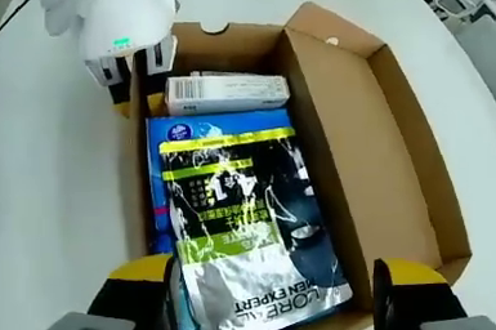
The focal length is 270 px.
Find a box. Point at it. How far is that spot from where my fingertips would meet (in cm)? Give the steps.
Where the fingertips would meet: pixel (284, 249), depth ≈ 12.8 cm
Box: pixel (208, 94), depth ≈ 24.4 cm
Forward = object depth - fingertip depth = 24.4 - 12.8 = 11.6 cm
Right of the fingertips ≈ -6.1 cm
Down from the fingertips ≈ -9.6 cm
Distance = √(forward² + right² + down²) = √(11.6² + (-6.1)² + (-9.6)²) = 16.2 cm
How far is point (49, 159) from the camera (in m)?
0.22
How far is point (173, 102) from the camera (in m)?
0.23
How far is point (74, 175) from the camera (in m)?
0.23
